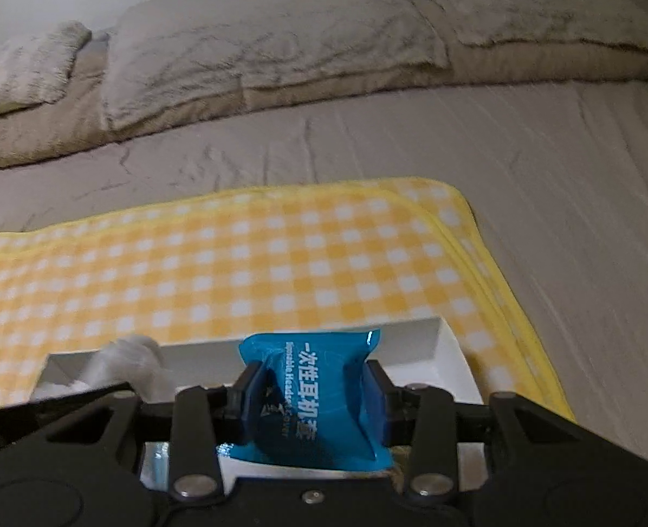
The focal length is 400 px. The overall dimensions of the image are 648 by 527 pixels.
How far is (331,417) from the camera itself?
120 millimetres

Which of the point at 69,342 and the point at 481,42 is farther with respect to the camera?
the point at 481,42

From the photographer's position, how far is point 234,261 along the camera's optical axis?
1.335 ft

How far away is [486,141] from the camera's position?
22.18 inches

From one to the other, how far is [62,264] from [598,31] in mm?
1191

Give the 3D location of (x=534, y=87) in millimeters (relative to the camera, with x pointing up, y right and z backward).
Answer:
(385, 459, -731)

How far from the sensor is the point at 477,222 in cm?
42.9

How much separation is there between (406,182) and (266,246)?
18.8 centimetres

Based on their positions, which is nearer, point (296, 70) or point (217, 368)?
point (217, 368)

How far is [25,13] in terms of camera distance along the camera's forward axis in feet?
2.453

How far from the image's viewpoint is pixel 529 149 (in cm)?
54.0

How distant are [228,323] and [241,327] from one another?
0.045ft

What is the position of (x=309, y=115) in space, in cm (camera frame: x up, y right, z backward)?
(26.5, -2.6, -68.7)

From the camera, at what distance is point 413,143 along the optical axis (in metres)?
0.571

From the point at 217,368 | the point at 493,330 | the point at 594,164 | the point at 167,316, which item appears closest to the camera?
the point at 217,368

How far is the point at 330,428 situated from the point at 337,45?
74.5cm

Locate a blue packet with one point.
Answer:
(317,392)

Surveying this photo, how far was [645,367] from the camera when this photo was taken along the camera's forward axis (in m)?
0.263
